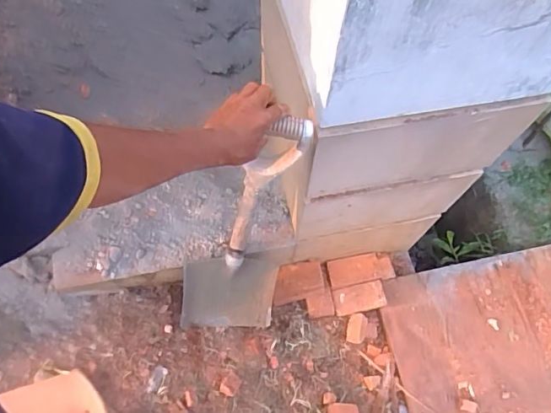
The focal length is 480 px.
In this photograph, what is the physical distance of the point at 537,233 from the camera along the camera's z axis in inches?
59.25

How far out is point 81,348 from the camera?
119.8 cm

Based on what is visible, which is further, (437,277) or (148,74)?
(437,277)

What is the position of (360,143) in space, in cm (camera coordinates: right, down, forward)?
(13.8, -10.2, 77.2)

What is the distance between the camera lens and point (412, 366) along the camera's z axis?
1370 mm

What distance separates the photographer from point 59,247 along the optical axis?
3.718 ft

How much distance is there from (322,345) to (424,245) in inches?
32.37

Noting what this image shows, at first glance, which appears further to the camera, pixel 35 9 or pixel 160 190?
pixel 160 190

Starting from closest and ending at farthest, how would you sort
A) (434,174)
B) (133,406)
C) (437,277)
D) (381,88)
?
(381,88), (434,174), (133,406), (437,277)

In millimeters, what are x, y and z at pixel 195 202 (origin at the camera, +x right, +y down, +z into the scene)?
(-202, -10, 1217)

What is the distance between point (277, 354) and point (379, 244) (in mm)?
427

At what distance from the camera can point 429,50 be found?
569 millimetres

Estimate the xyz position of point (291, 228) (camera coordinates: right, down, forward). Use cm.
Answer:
(4.1, 5.6, 119.8)

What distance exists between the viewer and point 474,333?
1395mm

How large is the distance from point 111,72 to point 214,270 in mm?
536

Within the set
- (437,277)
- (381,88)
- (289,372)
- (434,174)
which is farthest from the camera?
(437,277)

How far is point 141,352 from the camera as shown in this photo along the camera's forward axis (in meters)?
1.22

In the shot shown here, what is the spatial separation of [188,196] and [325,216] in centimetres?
37.0

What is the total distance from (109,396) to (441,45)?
106.7 centimetres

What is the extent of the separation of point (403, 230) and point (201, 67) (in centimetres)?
69.5

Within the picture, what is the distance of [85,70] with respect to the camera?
1135 millimetres

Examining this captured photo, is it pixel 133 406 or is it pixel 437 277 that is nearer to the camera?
pixel 133 406

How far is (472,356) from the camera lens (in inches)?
53.82
